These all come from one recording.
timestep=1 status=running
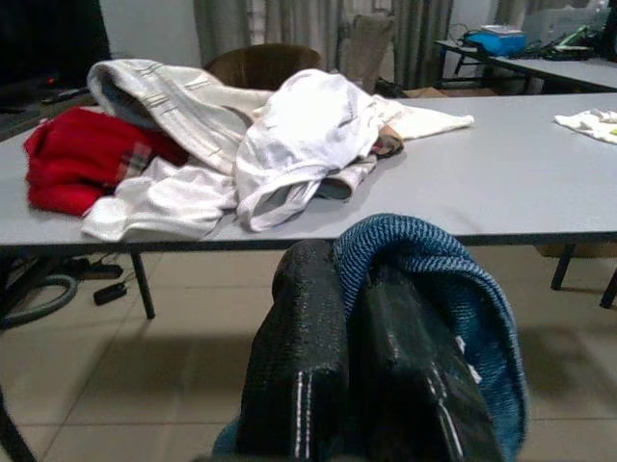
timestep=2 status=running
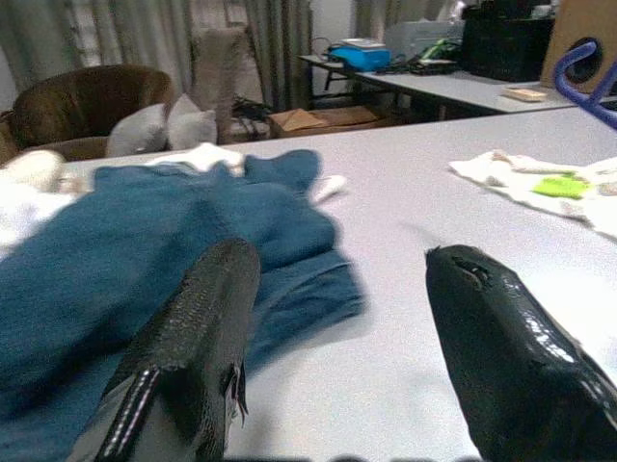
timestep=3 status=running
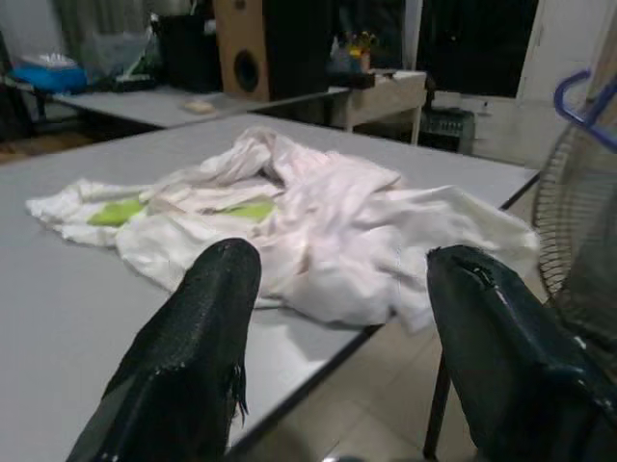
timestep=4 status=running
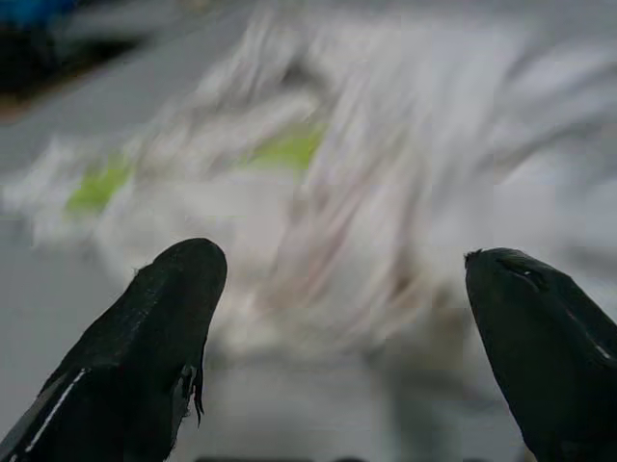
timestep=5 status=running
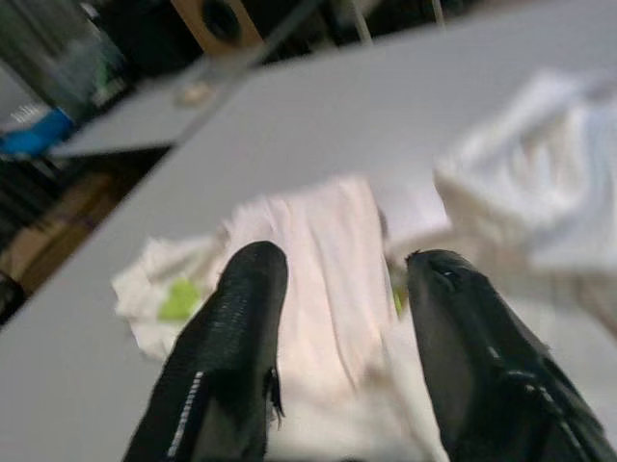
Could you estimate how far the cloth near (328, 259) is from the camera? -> Approximately 32 cm.
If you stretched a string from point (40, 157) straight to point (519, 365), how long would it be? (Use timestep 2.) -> About 62 cm apart.
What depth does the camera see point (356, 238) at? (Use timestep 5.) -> Approximately 32 cm.
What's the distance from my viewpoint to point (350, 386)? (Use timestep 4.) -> The camera is 16 cm from point (350, 386).
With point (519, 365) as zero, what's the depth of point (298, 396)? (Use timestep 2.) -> Point (298, 396) is 17 cm farther back.
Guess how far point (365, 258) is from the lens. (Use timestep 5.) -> Roughly 30 cm from the viewpoint.
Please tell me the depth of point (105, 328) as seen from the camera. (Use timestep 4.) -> Depth: 6 cm.
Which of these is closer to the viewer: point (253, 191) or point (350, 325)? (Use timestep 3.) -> Closer: point (350, 325)
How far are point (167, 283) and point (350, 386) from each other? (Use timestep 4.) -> roughly 11 cm
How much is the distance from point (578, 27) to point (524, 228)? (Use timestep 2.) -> Roughly 93 cm in a straight line.
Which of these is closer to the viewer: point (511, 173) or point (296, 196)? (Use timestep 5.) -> Point (511, 173) is closest.
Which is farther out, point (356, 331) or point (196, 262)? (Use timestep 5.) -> Point (196, 262), it's more distant.
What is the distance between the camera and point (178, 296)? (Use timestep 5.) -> That's 40 cm.
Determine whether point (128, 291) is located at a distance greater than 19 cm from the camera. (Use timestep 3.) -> yes
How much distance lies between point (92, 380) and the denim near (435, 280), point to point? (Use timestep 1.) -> Around 121 cm, point to point.
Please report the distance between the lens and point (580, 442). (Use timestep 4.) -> Approximately 6 cm.
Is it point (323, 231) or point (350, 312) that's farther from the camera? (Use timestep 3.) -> That's point (323, 231).
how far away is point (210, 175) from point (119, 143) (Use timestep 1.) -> Estimated: 12 cm.
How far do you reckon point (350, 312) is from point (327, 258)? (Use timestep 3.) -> Looks like 4 cm.
